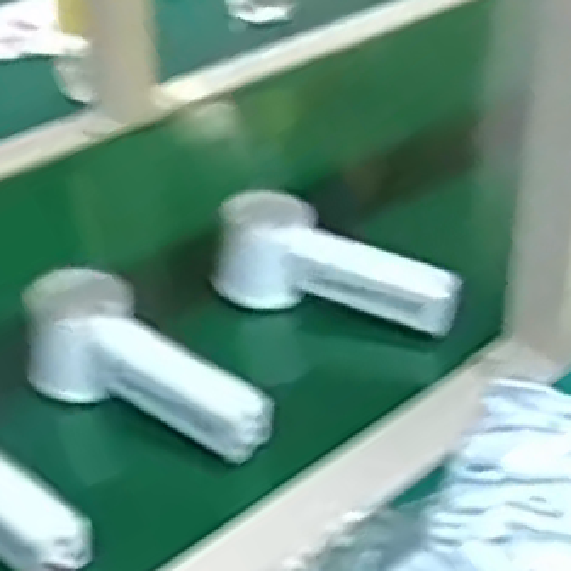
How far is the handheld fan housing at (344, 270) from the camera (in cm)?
73.8
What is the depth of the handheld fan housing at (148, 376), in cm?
63.6
